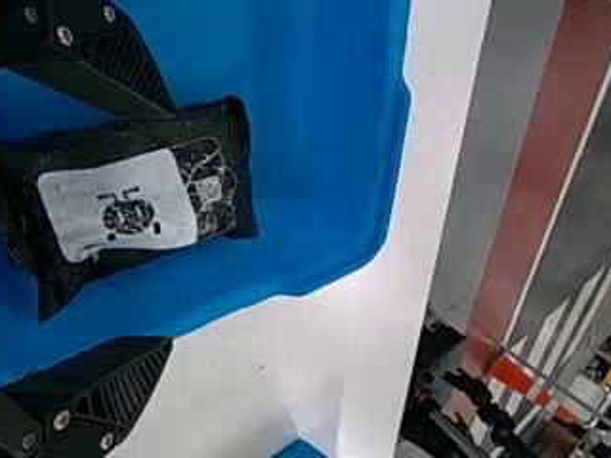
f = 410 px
point (x=434, y=42) depth value: 34 cm
nearer the camera, point (x=338, y=411) or point (x=457, y=340): Point (x=338, y=411)
real distance point (x=338, y=411) to point (x=495, y=117): 184 cm
closer one (point (x=516, y=342), point (x=495, y=117)): Point (x=495, y=117)
3D distance between point (x=275, y=266) and point (x=260, y=321): 12 cm
